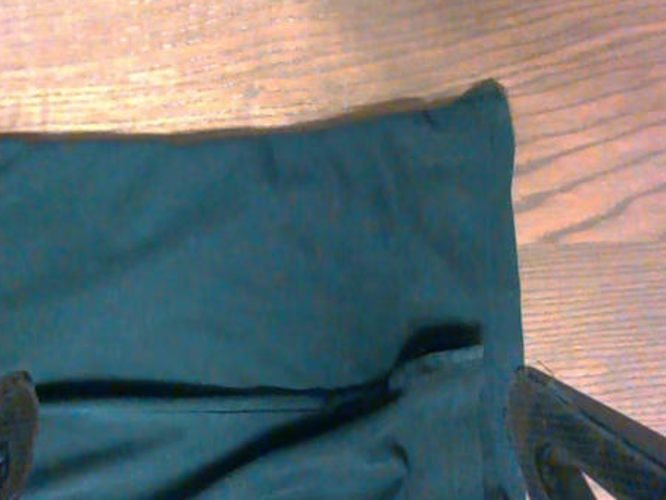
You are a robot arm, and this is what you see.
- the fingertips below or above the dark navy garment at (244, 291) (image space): below
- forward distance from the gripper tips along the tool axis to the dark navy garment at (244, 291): 8 inches
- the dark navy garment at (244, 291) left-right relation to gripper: left
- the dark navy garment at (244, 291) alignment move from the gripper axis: left: 1 inch / down: 4 inches
